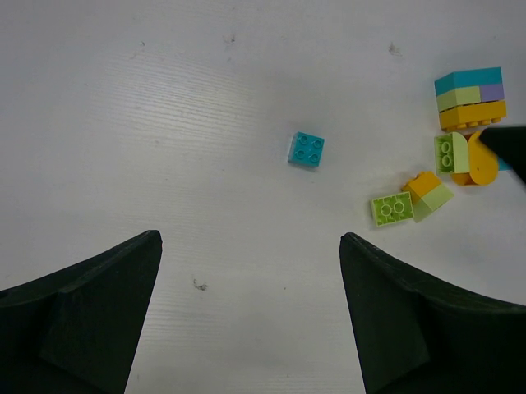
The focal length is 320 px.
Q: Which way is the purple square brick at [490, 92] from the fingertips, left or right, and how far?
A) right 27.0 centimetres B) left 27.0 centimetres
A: A
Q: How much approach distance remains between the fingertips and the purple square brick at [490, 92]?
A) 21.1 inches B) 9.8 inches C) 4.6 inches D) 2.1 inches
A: B
